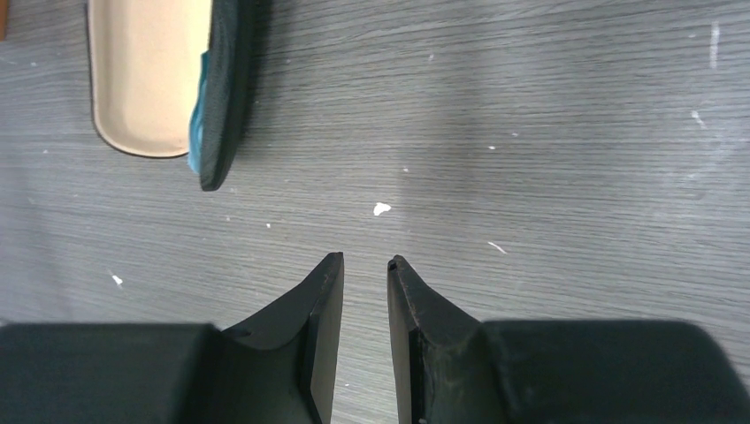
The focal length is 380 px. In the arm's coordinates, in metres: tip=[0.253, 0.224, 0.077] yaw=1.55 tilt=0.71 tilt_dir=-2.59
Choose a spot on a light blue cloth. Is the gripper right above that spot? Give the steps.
Light blue cloth: at (196, 119)
Where the gripper would land: (416, 217)
Offset right in the image ≈ -0.095 m
Offset up in the image ≈ 0.053 m
Image right, in the arm's axes = (cos(yaw), sin(yaw)) = (cos(1.55), sin(1.55)) = (0.021, 1.000)
Image up, in the arm's axes = (-sin(yaw), cos(yaw)) = (-1.000, 0.021)
Move = offset right × image right + offset up × image up = -0.095 × (0.021, 1.000) + 0.053 × (-1.000, 0.021) = (-0.055, -0.094) m
Target = tip + move = (0.253, 0.224) + (-0.055, -0.094) = (0.198, 0.130) m
Length of the move = √((-0.055)² + (-0.094)²) = 0.109 m
Lined up (within 0.02 m)? 0.109 ≥ 0.02, so no
